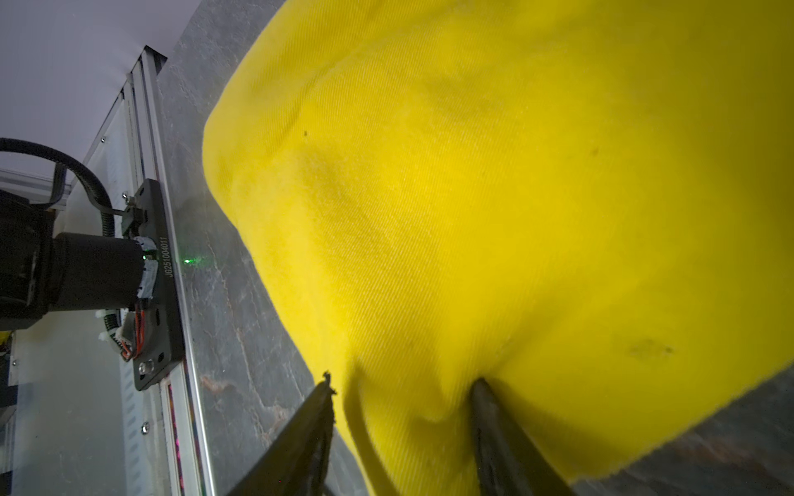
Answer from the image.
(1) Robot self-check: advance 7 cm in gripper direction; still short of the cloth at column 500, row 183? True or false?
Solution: false
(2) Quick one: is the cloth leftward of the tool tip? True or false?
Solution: false
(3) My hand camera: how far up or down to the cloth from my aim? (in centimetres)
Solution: up 6.3 cm
